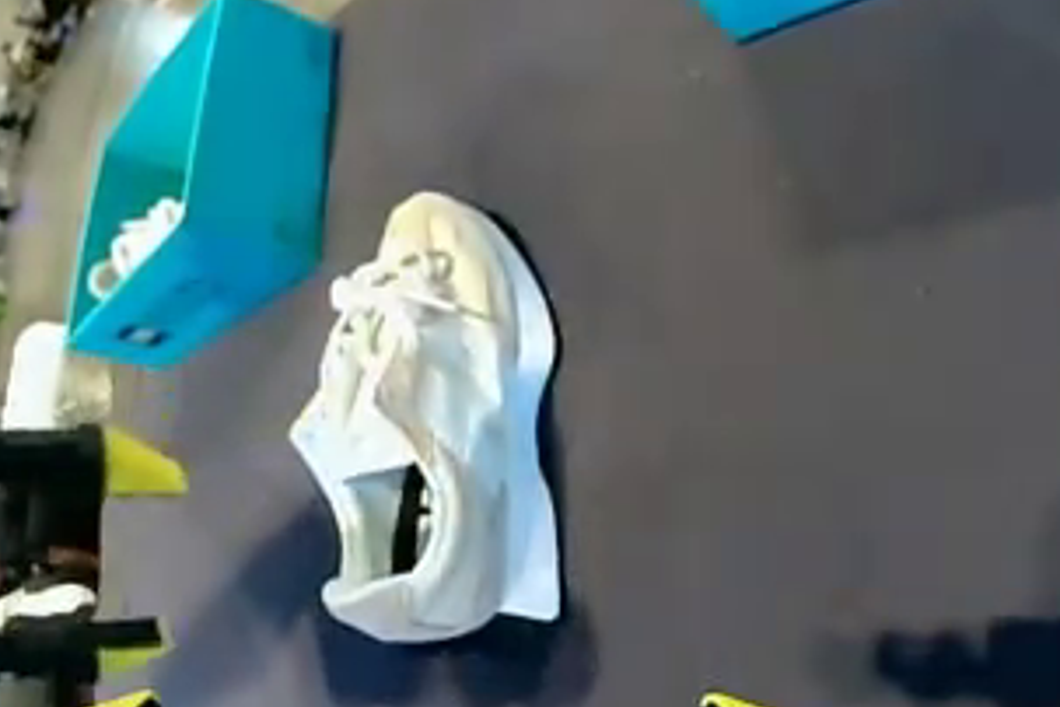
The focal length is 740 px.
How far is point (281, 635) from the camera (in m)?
0.608
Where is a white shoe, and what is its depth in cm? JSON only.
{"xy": [421, 421], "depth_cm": 37.0}
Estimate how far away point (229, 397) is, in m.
0.746
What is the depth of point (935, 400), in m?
0.262
